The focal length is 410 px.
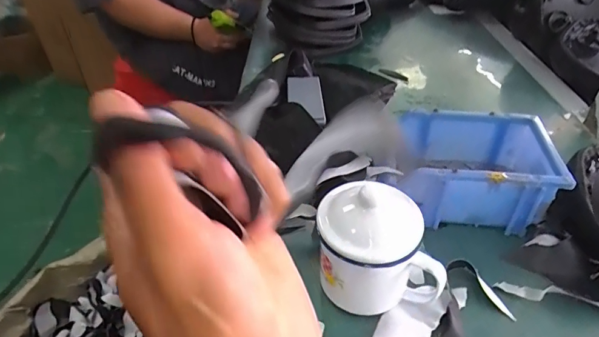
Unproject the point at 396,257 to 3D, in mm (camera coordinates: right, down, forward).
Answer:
(74, 68, 309)

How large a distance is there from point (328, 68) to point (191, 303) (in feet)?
2.213

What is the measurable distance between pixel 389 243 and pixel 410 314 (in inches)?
3.09

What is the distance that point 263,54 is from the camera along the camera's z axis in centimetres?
79.9

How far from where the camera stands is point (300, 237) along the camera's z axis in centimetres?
43.4

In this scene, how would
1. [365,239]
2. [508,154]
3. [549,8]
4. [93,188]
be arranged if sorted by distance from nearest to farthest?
1. [365,239]
2. [508,154]
3. [549,8]
4. [93,188]

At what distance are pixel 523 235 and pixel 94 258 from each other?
806 mm

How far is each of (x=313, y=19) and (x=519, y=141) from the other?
455mm

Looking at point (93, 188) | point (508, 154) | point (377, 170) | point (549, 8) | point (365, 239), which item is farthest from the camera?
point (93, 188)

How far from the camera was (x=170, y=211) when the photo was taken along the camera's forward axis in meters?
0.127

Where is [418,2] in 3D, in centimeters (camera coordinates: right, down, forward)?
(32.4, -45.1, 111.1)

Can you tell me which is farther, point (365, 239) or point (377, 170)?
point (377, 170)

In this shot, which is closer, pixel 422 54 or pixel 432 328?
pixel 432 328

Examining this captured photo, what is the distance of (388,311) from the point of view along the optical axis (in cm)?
35.6

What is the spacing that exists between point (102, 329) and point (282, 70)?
0.582m

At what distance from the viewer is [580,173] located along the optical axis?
40.9cm

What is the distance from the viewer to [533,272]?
401mm

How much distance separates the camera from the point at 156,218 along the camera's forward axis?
125 millimetres

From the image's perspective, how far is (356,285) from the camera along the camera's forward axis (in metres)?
0.342

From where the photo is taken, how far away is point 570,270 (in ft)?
1.267

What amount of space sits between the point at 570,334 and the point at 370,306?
6.53 inches

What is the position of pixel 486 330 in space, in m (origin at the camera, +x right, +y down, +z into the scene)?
(0.159, 0.138, 0.347)

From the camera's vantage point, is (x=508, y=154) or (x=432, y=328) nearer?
(x=432, y=328)
